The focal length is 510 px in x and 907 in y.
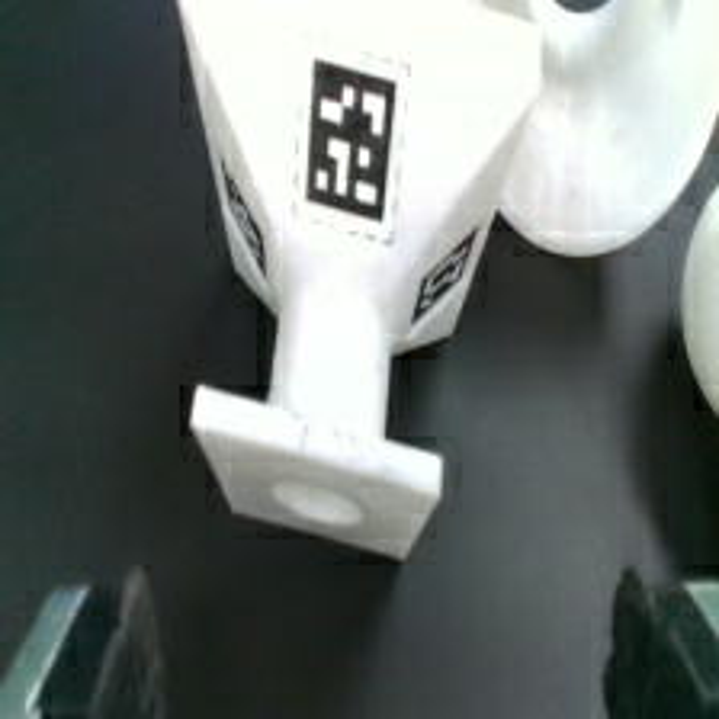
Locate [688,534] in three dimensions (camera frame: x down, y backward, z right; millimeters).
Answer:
(35, -176, 112)

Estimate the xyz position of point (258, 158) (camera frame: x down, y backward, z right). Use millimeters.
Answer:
(-27, -127, -27)

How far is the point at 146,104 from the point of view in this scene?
0.714ft

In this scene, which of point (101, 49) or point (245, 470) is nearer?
point (245, 470)

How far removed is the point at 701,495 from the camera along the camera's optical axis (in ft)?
0.598

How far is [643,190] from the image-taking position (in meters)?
0.201

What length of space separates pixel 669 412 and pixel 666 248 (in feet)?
0.170

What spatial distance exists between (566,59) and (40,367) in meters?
0.237

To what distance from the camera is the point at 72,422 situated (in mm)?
165

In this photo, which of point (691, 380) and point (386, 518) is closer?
point (386, 518)

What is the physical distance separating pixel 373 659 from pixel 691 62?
17.3 centimetres

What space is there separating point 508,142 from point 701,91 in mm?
112

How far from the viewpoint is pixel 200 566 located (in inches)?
6.04

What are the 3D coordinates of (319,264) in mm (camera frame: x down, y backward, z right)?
(-13, -130, -12)

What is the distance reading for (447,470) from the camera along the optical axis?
0.573ft

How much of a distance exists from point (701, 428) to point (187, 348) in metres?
0.191

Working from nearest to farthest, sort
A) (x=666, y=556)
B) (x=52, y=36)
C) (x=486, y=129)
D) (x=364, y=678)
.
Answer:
1. (x=486, y=129)
2. (x=364, y=678)
3. (x=666, y=556)
4. (x=52, y=36)

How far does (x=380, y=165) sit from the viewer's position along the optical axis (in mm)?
124

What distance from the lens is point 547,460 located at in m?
0.180

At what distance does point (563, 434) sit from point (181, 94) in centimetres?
17.6

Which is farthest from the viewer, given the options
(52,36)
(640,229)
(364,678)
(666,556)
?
(52,36)

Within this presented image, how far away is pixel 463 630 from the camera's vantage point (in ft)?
0.514

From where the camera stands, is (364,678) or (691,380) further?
(691,380)
